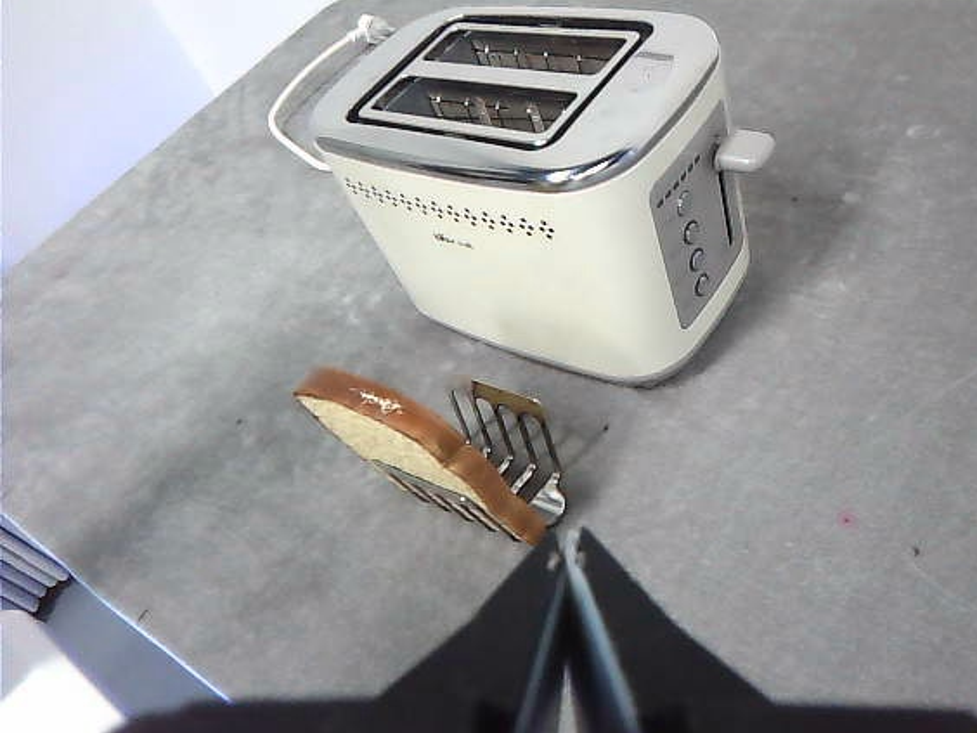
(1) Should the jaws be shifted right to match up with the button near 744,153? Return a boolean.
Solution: true
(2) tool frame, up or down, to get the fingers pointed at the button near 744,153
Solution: up
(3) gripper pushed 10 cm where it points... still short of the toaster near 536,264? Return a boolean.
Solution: true
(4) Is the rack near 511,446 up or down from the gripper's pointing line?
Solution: down
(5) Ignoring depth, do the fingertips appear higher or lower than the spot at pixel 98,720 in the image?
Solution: higher
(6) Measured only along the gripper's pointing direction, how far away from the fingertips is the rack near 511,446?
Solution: 36.6 cm
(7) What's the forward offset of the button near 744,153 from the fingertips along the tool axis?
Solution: 33.9 cm
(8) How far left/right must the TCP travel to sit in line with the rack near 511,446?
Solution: 3.7 cm left
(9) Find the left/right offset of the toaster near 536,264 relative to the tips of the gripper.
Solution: 1.8 cm left
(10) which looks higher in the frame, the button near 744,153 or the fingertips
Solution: the button near 744,153
